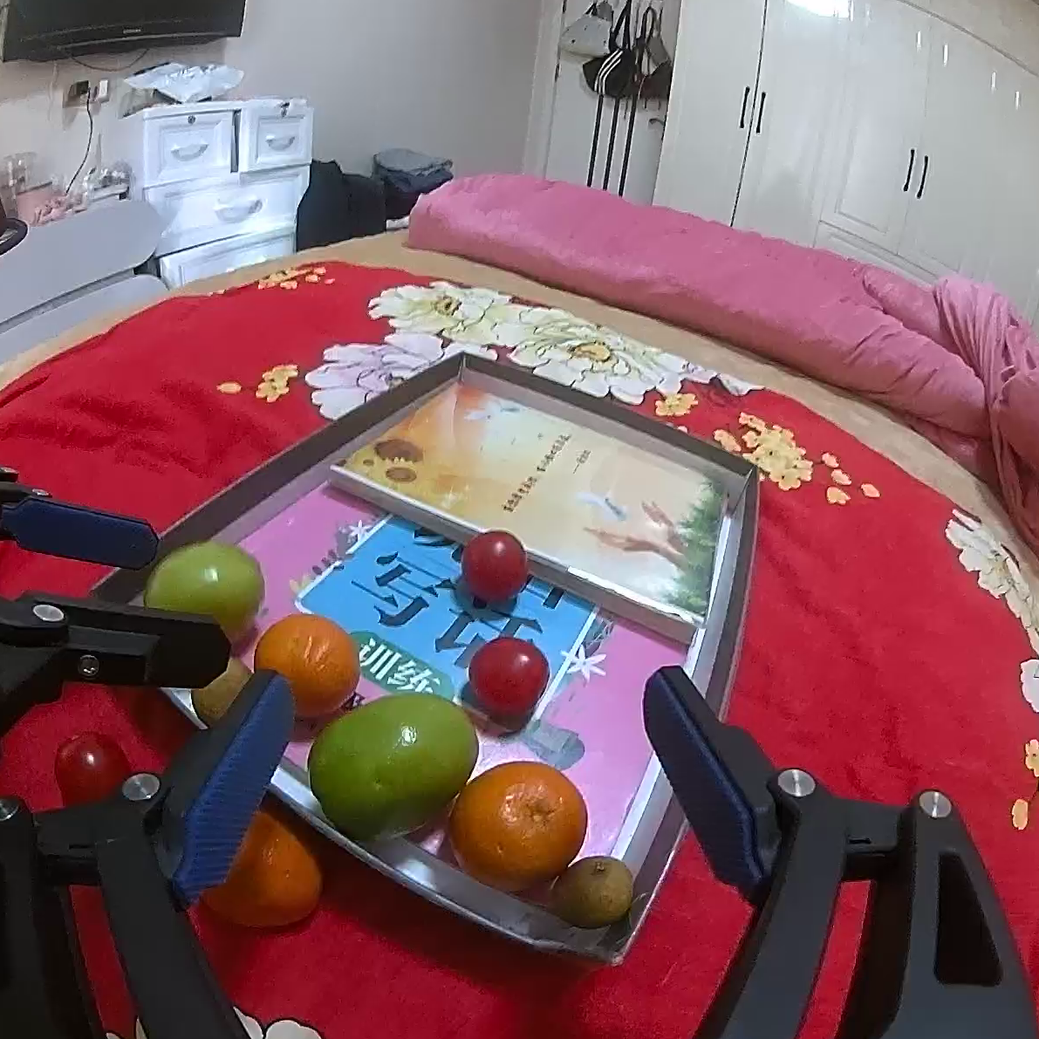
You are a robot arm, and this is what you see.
Operator: For the pink quilt at (781, 315) and the red fruit at (509, 673), which is farther from the camera?
Robot: the pink quilt
Operator: Any idea how wide the red fruit at (509, 673) is, in centimeters?
Robot: approximately 2.8 centimeters
Operator: Could you estimate how far the orange at (519, 823) is from the camera, in centimeters?
Robot: approximately 13.2 centimeters
